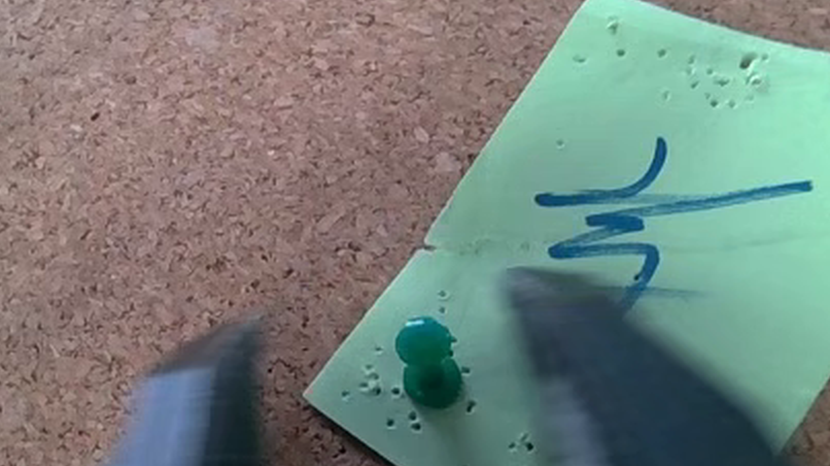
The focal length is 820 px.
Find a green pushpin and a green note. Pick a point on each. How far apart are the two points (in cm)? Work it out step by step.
Green pushpin: at (427, 363), depth ~ 10.4 cm
Green note: at (680, 252), depth ~ 11.4 cm
Offset in the image plane ~ 4.0 cm
Depth offset = 11.4 - 10.4 = 1.0 cm
Straight-line distance = sqrt(offset in the image plane**2 + depth offset**2) = sqrt(4.0**2 + 1.0**2) = 4.1 cm
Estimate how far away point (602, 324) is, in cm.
8.0
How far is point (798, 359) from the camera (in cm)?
10.4
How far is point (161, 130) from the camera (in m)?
0.14
